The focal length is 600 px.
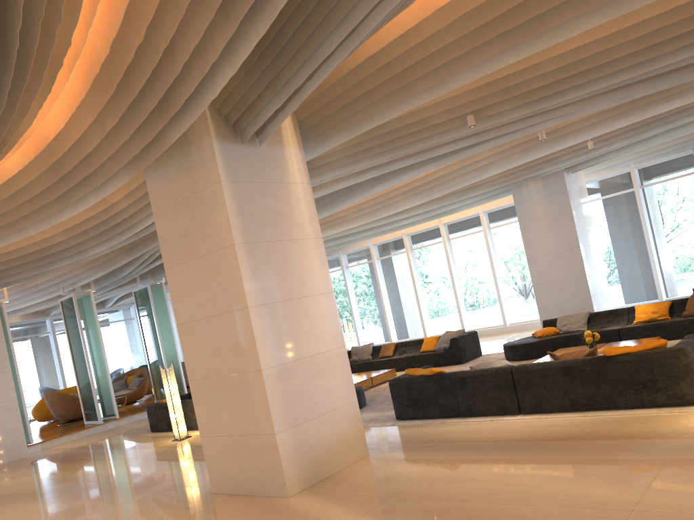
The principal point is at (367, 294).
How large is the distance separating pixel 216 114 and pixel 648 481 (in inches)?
195

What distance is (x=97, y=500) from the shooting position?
24.2 feet

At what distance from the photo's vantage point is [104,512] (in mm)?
6720

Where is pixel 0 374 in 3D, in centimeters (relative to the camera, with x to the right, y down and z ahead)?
(-774, 169, 1266)

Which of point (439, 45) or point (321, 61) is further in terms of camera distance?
point (439, 45)

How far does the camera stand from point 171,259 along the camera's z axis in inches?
256

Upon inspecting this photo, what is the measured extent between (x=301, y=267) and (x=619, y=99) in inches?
186

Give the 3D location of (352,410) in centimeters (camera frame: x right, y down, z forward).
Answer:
(-17, 128, 665)

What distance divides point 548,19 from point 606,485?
12.2ft

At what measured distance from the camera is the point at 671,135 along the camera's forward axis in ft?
37.6

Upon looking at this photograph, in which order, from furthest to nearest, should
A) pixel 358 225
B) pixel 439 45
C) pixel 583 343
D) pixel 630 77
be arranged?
pixel 358 225
pixel 583 343
pixel 630 77
pixel 439 45

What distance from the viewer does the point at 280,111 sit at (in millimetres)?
5592

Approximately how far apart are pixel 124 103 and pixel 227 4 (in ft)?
5.75

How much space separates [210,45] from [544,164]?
29.6 ft

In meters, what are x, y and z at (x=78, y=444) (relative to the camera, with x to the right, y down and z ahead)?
(-6.24, 3.24, 12.99)

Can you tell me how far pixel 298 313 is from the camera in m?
6.29

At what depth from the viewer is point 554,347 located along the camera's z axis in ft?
36.1

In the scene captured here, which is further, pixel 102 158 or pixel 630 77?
pixel 630 77

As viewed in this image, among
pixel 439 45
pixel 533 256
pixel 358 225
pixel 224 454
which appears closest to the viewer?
pixel 439 45

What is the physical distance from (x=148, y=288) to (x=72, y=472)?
7.03 metres

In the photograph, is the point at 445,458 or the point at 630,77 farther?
the point at 630,77

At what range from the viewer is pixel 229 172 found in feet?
19.4

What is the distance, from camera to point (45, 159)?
6511mm
